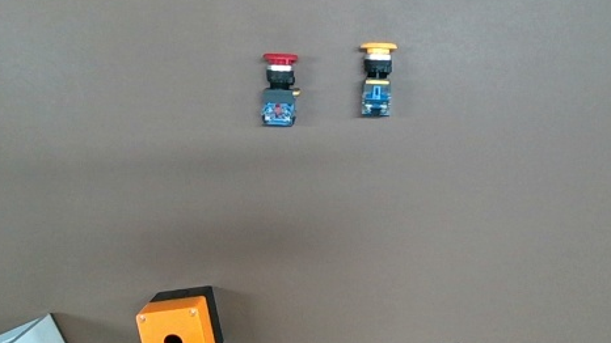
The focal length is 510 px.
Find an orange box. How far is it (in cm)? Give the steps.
Pixel: (180, 331)
Opposite edges: (141, 339), (220, 326)
Span in the image = √((220 − 141)² + (339 − 326)²) = 80 px
Actual span ≈ 9.0 cm
Distance = focal length × actual span / span in the image = 510 × 9.0 / 80 = 57.4 cm
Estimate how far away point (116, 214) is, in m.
0.605
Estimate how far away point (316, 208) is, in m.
0.591
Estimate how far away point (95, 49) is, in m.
0.575
